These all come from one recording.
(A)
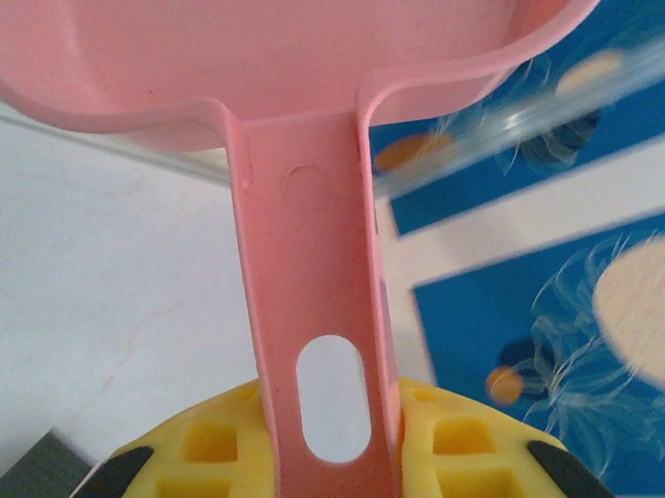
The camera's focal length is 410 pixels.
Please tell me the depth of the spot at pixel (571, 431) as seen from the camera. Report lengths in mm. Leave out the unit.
685

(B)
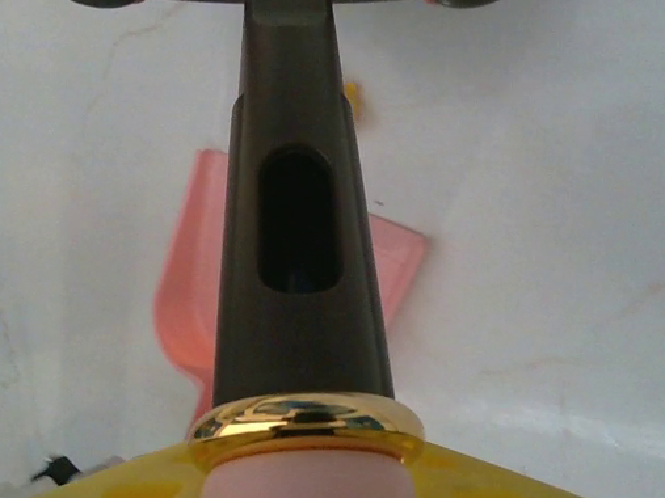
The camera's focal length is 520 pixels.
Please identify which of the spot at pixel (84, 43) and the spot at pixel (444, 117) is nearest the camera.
spot at pixel (444, 117)

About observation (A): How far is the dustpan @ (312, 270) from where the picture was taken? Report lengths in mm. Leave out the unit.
79

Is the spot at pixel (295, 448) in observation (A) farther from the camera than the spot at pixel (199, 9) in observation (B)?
No.

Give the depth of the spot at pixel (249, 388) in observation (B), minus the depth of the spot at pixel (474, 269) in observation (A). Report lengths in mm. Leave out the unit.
-744

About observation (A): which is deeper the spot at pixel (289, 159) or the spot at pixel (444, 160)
spot at pixel (444, 160)

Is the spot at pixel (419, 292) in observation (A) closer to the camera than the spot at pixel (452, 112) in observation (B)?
No.

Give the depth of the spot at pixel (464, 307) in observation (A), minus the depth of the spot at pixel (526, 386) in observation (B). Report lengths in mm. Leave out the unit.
575

